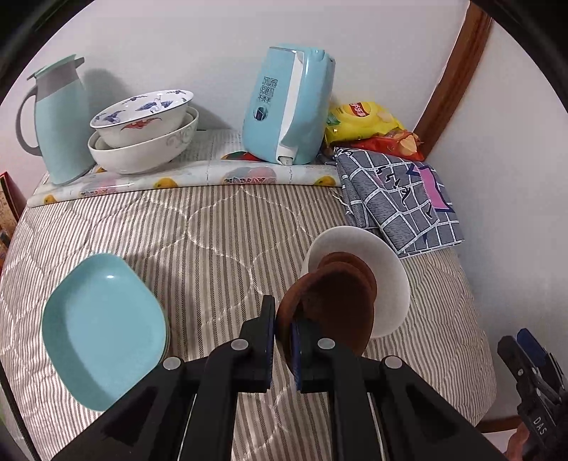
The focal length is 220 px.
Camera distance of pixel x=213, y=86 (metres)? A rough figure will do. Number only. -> 0.33
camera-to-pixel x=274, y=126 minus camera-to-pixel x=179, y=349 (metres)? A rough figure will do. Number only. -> 0.11
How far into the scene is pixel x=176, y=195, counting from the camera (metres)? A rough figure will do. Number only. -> 0.28
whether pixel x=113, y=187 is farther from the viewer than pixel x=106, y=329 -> Yes
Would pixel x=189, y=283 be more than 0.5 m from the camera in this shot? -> No
